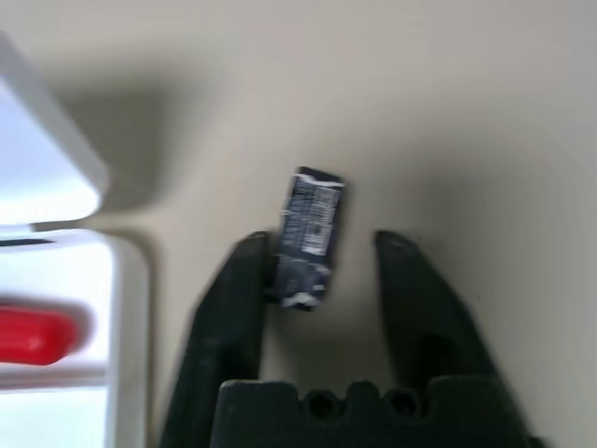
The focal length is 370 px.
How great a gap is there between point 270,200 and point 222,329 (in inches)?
2.16

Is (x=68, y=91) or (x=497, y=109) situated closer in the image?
(x=497, y=109)

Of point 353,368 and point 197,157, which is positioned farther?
point 197,157

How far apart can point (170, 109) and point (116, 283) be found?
0.223 feet

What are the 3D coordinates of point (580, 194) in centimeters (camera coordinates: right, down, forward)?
(9.3, -1.0, 11.7)

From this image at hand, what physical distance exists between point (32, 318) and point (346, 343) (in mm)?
100

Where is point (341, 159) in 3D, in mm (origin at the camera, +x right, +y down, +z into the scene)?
(17, -23, 128)

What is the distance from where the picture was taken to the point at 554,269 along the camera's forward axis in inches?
4.44

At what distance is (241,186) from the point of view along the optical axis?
0.426 ft

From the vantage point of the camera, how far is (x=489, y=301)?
11.2 cm

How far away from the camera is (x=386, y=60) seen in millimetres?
135

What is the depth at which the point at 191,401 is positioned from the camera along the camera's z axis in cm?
7.0

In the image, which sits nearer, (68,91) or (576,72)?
(576,72)

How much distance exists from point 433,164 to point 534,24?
0.066 m

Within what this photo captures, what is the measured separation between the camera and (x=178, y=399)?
0.234 ft

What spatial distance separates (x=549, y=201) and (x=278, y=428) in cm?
11.3

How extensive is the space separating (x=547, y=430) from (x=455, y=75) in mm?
116

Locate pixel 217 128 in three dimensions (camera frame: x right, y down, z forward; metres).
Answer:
(-0.028, -0.036, 0.136)

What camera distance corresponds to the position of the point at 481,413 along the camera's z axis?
0.057m

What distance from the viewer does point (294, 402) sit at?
0.060 m

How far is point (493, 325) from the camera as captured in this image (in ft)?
0.363
